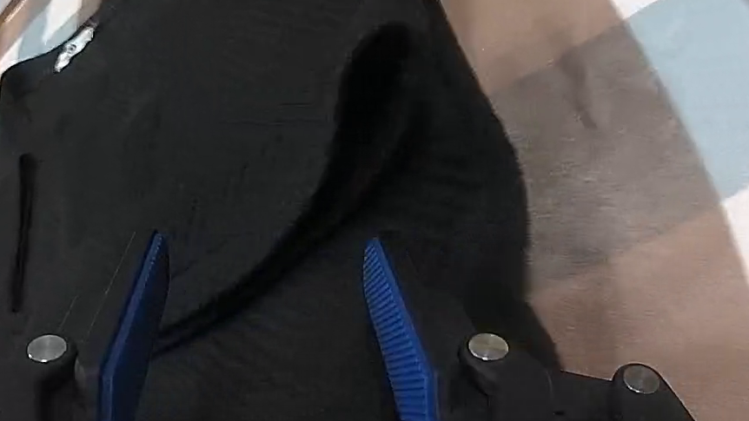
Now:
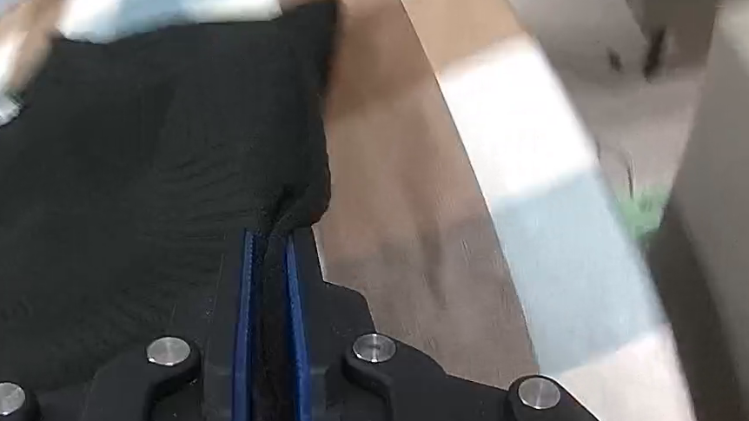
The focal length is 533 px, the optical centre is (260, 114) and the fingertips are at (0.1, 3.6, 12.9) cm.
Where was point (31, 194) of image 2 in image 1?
[122, 104]
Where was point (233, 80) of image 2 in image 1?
out of view
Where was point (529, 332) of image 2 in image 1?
[694, 148]
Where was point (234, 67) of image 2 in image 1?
out of view
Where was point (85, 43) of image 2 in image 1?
out of view
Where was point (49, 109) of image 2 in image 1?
[124, 24]
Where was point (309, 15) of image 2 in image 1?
out of view
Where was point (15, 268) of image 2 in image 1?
[115, 181]
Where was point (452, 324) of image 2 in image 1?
[609, 149]
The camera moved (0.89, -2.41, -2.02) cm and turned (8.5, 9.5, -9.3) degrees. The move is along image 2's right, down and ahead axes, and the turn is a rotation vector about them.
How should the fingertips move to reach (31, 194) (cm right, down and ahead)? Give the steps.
Same point in image 1: (122, 104)
Lens distortion: too large to triangulate
Depth ≈ 29.0 cm
Right of the camera ≈ -13.5 cm
Down from the camera ≈ 4.7 cm
From the fingertips = (right, down, depth) − fingertips = (-13.5, 4.7, 29.0) − (0.1, 3.6, 12.9) = (-13.6, 1.1, 16.1) cm
Between the fingers? no
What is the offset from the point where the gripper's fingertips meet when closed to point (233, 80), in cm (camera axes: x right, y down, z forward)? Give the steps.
Same point in image 1: out of view, so can't triangulate
Depth ≈ 24.6 cm
Right of the camera = (x − centre x) × depth ÷ focal length = (233 − 260) × 24.6 ÷ 533 = -1.2 cm
Down from the camera = (y − centre y) × depth ÷ focal length = (80 − 114) × 24.6 ÷ 533 = -1.6 cm
From the fingertips = (right, down, depth) − fingertips = (-1.2, -1.6, 24.6) − (0.1, 3.6, 12.9) = (-1.3, -5.2, 11.7) cm
Between the fingers? no
